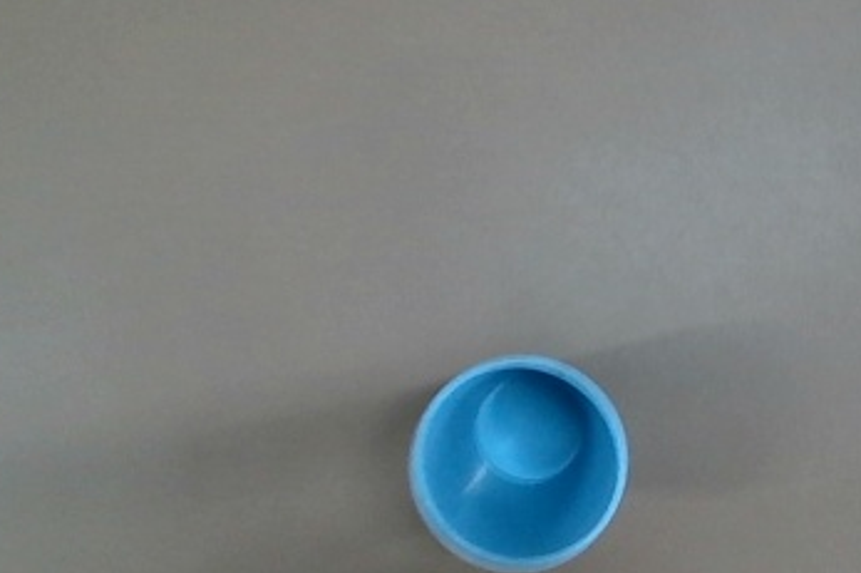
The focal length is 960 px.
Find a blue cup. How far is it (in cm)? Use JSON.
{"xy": [522, 455], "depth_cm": 46.4}
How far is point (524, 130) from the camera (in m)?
0.455
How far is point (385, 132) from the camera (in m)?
0.455
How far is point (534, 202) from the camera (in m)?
0.458
